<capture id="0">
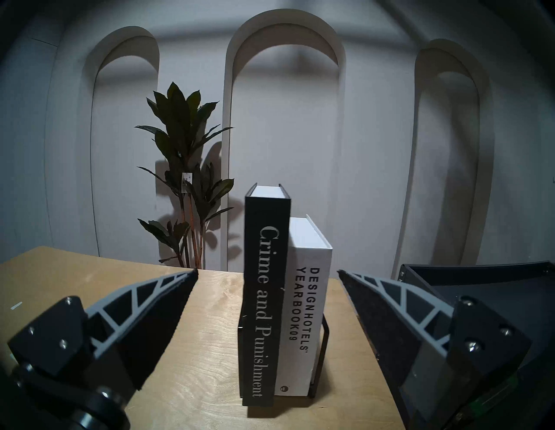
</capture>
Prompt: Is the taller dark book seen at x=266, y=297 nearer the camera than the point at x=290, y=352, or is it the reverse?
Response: The taller dark book seen at x=266, y=297

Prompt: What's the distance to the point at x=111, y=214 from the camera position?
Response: 174.5 cm

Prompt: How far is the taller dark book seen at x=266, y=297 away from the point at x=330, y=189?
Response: 147.3 cm

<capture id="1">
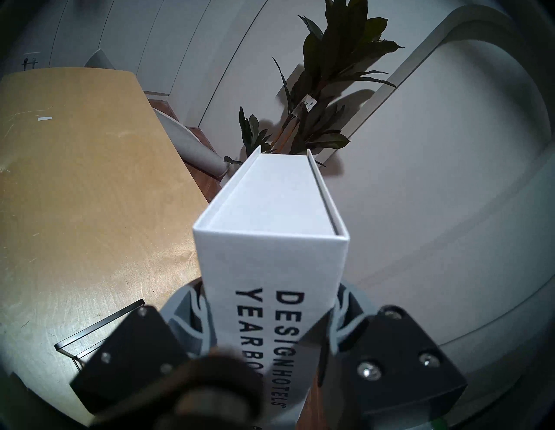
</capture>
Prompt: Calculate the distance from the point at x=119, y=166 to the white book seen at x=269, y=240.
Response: 59.0 cm

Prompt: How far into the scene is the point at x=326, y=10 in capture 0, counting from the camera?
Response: 118.6 cm

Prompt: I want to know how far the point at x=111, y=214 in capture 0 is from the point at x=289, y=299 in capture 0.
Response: 211.2 cm

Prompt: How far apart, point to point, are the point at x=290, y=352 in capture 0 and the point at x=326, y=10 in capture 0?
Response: 183.8 cm

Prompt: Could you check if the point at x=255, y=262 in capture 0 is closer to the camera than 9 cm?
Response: No

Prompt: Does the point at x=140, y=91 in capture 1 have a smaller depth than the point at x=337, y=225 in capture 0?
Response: Yes

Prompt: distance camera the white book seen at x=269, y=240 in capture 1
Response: 6.5 cm

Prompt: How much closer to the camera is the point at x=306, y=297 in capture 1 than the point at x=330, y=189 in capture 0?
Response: 150.0 cm

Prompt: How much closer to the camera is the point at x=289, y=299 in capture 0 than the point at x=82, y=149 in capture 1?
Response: 23.6 cm

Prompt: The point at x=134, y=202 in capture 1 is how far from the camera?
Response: 46.5 cm

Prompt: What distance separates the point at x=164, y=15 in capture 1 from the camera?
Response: 139.0 cm

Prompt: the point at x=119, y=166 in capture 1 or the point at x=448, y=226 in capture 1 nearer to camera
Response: The point at x=119, y=166 in capture 1

